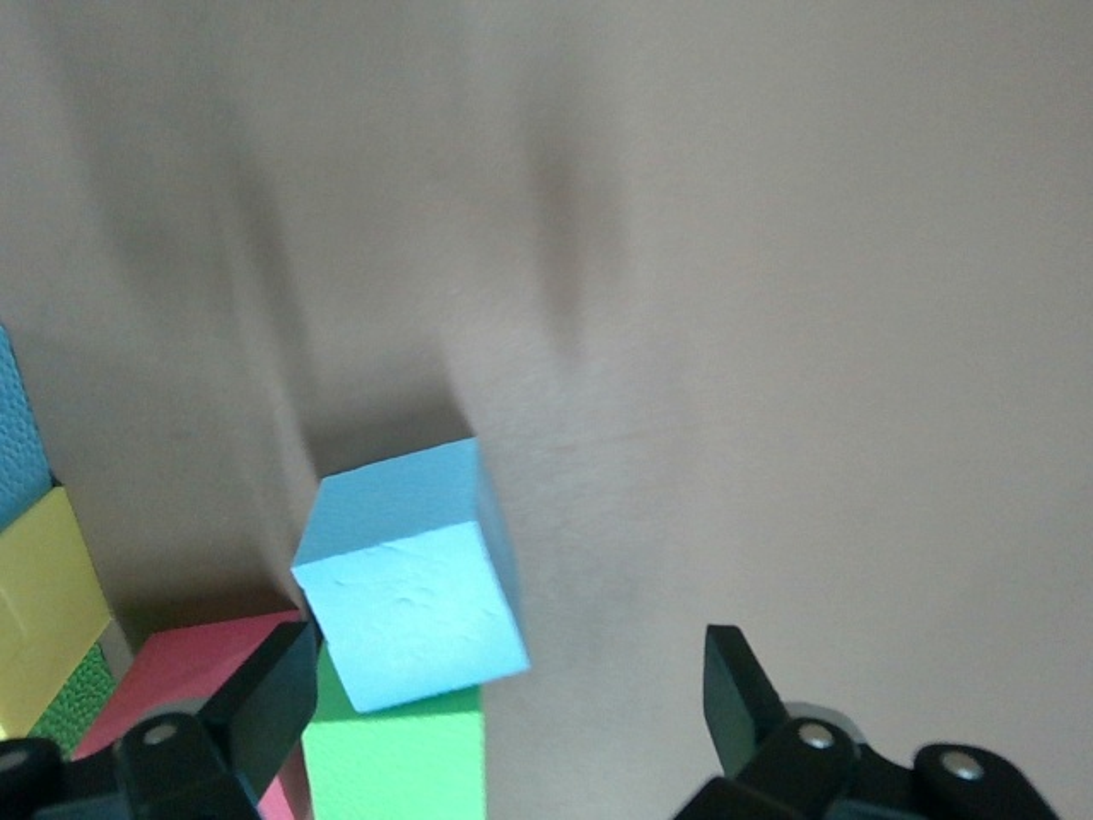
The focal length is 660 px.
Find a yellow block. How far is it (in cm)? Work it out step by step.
Location: (55, 614)
Opposite edges: (54, 489), (54, 697)
Apparent span = 697 − 489 = 208 px
Real span ≈ 6.9 cm
Depth = focal length × real span / apparent span = 660 × 6.9 / 208 = 21.9 cm
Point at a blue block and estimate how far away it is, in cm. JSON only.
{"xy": [403, 568], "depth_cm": 18.1}
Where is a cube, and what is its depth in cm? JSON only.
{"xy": [403, 761], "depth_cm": 19.4}
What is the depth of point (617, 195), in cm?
21.6
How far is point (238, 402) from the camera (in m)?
0.227
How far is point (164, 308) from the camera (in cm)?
21.2
